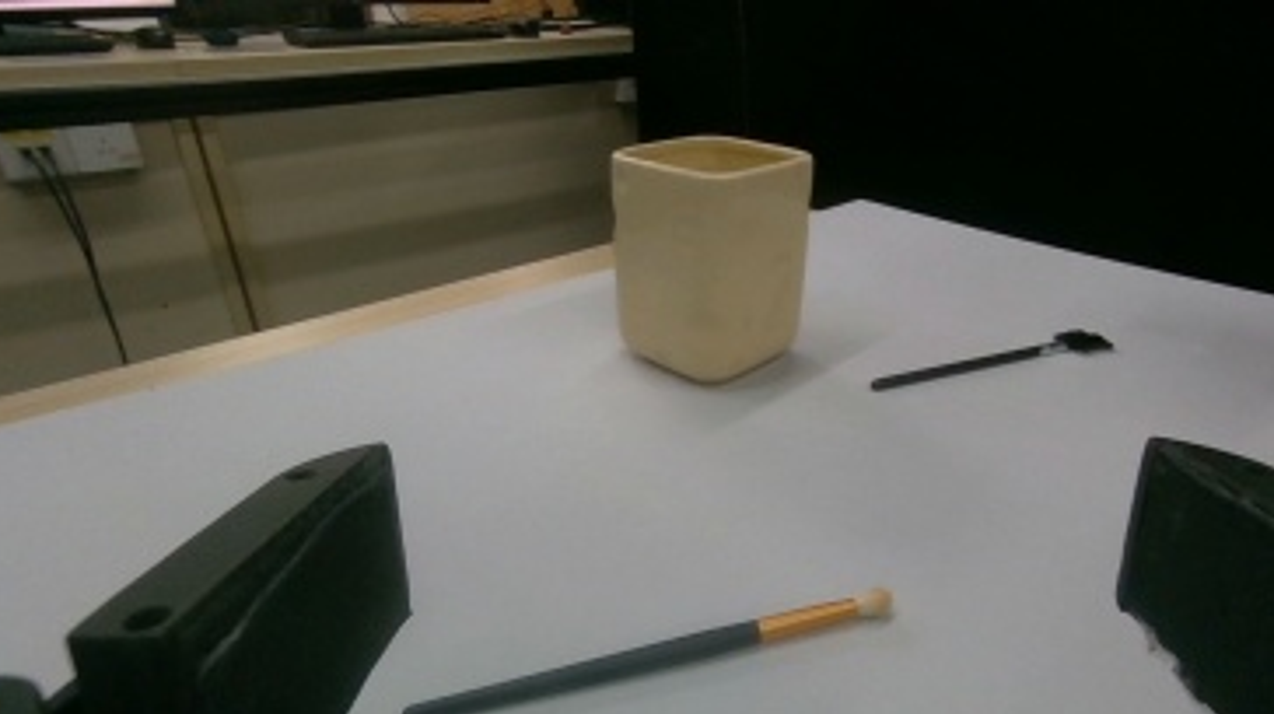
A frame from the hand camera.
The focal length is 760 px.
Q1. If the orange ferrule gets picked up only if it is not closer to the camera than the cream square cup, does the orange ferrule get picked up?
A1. no

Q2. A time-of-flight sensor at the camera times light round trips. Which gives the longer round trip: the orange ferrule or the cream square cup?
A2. the cream square cup

